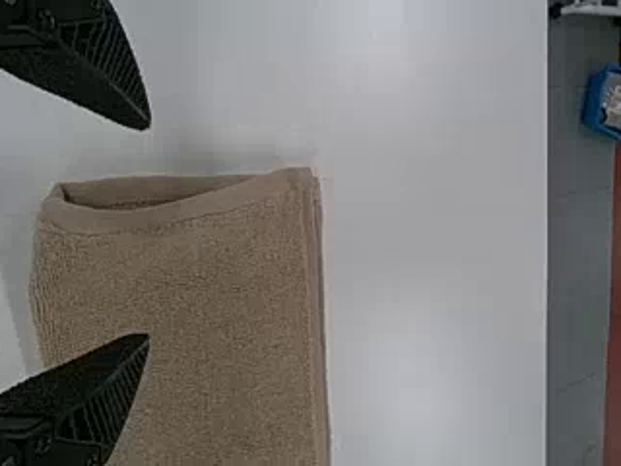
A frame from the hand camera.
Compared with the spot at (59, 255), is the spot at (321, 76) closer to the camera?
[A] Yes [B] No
B

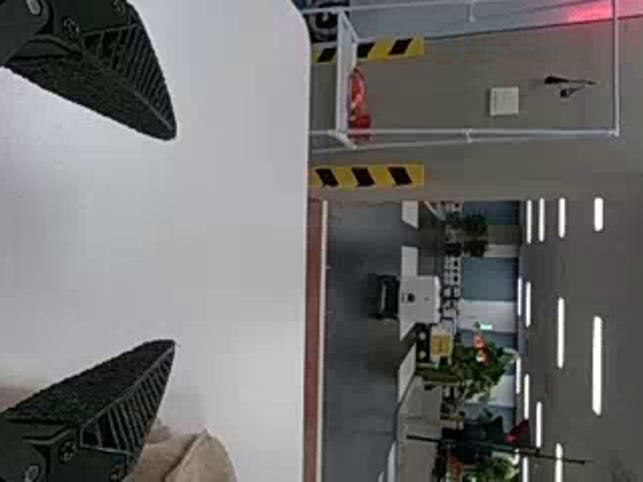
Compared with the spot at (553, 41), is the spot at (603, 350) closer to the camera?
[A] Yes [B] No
B

